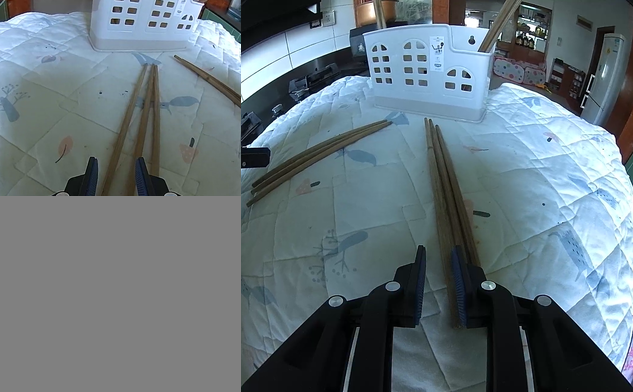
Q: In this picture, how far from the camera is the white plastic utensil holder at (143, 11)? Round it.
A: Looking through the camera, the white plastic utensil holder at (143, 11) is about 25 centimeters away.
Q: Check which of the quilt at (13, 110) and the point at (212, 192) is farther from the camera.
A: From the camera's viewpoint, the farther of the quilt at (13, 110) and the point at (212, 192) is the quilt at (13, 110).
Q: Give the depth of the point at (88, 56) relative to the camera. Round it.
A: The point at (88, 56) is at a depth of 27 centimeters.
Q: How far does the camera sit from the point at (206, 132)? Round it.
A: The point at (206, 132) is at a depth of 20 centimeters.
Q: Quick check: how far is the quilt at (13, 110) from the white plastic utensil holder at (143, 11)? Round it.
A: The distance of the quilt at (13, 110) from the white plastic utensil holder at (143, 11) is about 22 centimeters.
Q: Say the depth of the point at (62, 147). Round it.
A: The point at (62, 147) is at a depth of 16 centimeters.
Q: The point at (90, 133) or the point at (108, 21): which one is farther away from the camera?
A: Depth comparison of the point at (90, 133) and the point at (108, 21): the farther is the point at (108, 21).
